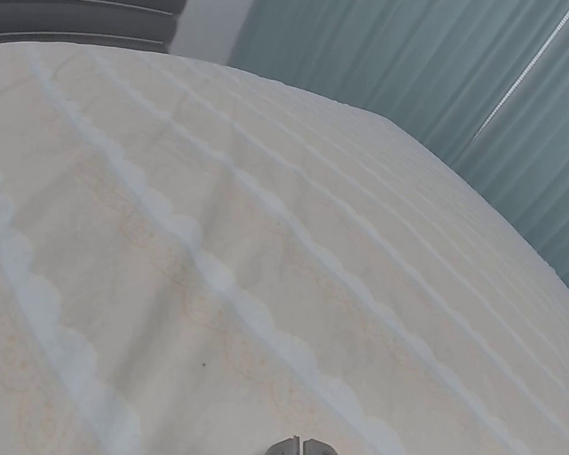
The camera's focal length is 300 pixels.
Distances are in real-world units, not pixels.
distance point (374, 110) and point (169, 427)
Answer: 172.7 centimetres
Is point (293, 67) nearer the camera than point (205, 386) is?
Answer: no
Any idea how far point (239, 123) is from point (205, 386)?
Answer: 28.4 centimetres
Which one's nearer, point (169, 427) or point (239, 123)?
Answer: point (169, 427)
